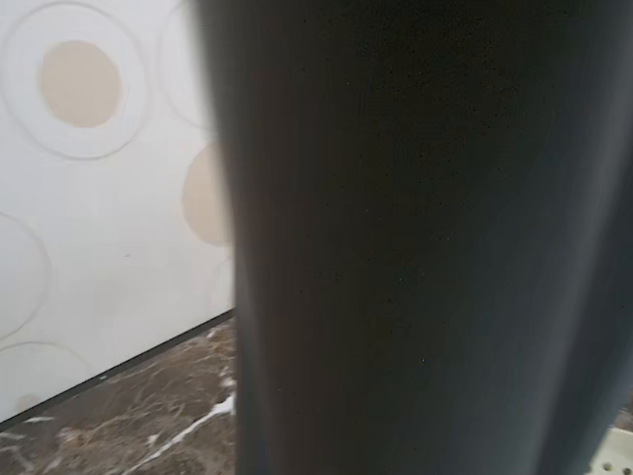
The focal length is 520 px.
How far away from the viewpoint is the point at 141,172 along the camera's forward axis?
48.7 centimetres

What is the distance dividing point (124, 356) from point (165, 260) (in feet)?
0.309

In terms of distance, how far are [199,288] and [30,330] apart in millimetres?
151

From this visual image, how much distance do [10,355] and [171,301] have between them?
0.450 feet

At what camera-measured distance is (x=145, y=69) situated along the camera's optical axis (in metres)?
0.463

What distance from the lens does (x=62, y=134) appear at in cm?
43.9

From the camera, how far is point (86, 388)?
46.4 cm

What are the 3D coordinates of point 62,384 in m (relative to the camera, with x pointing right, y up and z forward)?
(-0.220, -0.125, 0.486)

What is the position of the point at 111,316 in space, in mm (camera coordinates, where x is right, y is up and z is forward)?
(-183, -71, 504)

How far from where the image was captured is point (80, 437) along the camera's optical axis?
0.413 meters

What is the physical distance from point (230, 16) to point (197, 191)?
485 millimetres

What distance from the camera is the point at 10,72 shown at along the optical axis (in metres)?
0.408

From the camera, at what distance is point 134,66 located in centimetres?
45.7

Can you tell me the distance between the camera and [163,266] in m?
0.524

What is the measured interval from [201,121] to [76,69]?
0.353ft

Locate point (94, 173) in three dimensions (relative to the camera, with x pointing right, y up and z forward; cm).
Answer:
(-17.5, 4.4, 46.3)

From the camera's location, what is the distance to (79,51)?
43.0 centimetres
